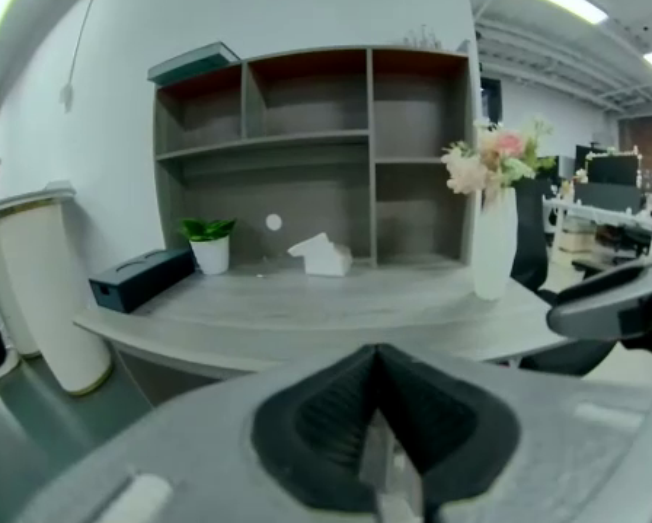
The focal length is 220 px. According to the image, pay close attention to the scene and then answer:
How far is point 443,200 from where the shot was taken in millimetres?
556

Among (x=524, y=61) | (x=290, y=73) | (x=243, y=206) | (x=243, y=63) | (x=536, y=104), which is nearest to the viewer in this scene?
(x=243, y=63)

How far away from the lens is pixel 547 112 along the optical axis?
1.803 meters

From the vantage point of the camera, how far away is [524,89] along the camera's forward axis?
5.848ft

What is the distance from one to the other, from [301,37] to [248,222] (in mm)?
579

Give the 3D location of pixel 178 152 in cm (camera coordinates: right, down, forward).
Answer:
(-40.6, -27.6, 50.7)

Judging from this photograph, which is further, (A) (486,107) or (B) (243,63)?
(A) (486,107)

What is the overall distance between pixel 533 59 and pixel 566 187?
1.856 metres

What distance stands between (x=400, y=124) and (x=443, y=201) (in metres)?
0.252

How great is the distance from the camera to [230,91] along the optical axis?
538mm

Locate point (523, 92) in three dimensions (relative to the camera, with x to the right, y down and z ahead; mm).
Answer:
(2758, -2427, 1807)

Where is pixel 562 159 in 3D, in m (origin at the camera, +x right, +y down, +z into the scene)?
(3.647, -1.539, 1.988)

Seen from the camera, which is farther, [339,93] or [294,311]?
[339,93]

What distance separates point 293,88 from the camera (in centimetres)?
50.9

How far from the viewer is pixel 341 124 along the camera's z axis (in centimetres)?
52.6

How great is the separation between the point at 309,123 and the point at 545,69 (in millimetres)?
3813

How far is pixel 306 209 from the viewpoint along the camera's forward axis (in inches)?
24.77

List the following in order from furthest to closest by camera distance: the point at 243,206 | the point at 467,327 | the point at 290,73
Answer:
the point at 243,206
the point at 290,73
the point at 467,327

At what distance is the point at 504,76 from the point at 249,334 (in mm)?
3997

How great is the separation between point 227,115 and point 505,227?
2.518ft

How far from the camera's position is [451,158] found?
10.32 inches

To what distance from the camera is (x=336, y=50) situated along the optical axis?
1.212 ft

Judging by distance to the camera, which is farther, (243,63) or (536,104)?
(536,104)
